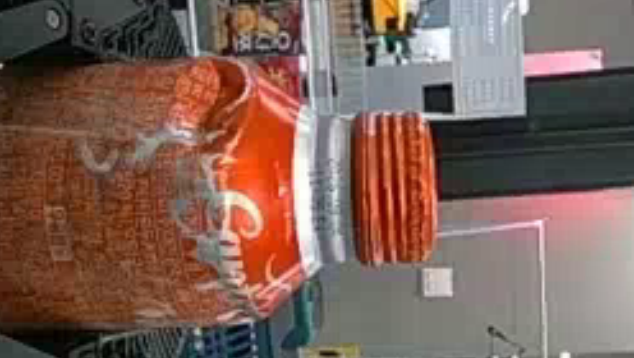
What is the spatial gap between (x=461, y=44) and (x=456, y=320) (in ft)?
4.270

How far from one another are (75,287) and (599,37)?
17.719 ft

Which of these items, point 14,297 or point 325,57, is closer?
point 14,297

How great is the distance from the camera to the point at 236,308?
0.137 metres

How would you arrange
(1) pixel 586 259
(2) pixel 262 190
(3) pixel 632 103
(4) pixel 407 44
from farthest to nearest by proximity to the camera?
1. (4) pixel 407 44
2. (1) pixel 586 259
3. (3) pixel 632 103
4. (2) pixel 262 190

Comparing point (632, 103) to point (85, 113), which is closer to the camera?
point (85, 113)

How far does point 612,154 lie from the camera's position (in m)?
1.462

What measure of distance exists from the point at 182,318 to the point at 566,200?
7.542 feet

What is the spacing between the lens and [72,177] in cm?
13.3

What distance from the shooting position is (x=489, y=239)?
2.256 m

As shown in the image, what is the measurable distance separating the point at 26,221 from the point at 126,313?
31 mm

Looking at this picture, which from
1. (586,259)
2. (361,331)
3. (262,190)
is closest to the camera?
(262,190)

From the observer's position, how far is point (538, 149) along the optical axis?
1.447 m

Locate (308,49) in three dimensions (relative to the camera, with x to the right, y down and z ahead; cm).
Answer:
(-1.6, -30.5, 133.6)

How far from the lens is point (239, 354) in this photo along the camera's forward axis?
0.602 meters

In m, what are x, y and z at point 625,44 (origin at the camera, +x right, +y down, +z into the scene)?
(2.427, -1.067, 4.108)

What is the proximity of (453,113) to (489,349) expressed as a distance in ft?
4.094

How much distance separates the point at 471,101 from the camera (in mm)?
1501

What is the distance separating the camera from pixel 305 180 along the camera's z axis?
0.135m

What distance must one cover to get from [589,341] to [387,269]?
92.2 cm

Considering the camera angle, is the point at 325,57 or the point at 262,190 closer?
the point at 262,190

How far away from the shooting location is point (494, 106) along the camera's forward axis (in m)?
1.490

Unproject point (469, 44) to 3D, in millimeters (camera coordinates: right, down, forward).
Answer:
(418, -368, 1486)
